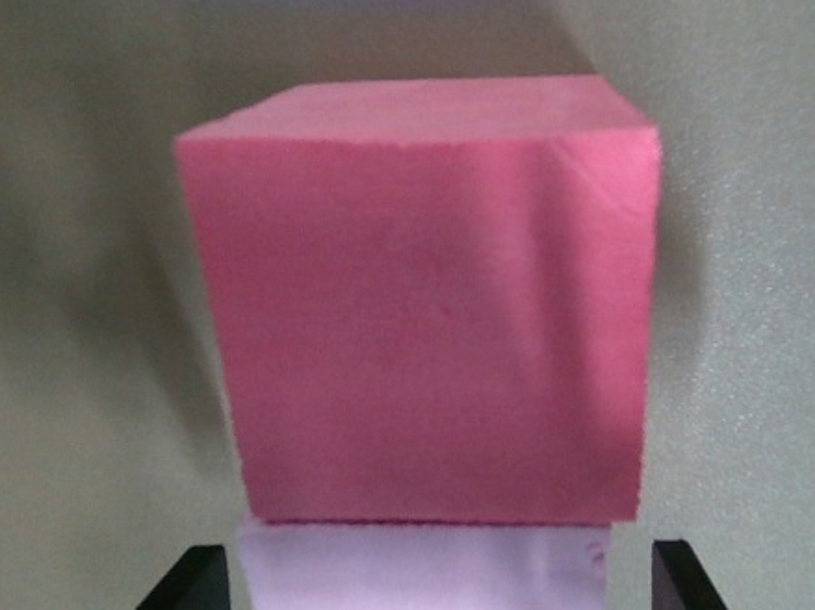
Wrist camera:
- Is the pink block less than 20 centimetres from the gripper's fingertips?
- Yep
